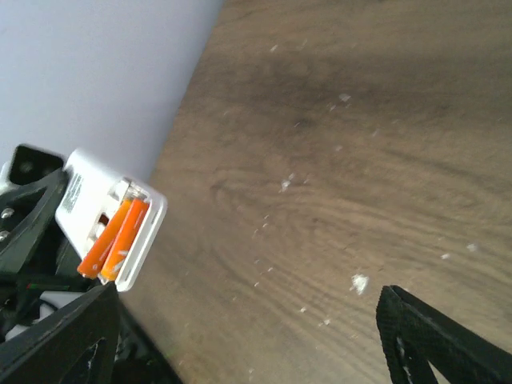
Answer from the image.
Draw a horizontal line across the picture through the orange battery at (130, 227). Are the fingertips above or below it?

Below.

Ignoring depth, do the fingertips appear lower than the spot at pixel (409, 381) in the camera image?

No.

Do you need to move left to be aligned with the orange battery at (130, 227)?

Yes.

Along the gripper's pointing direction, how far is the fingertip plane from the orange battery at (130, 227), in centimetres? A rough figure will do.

6

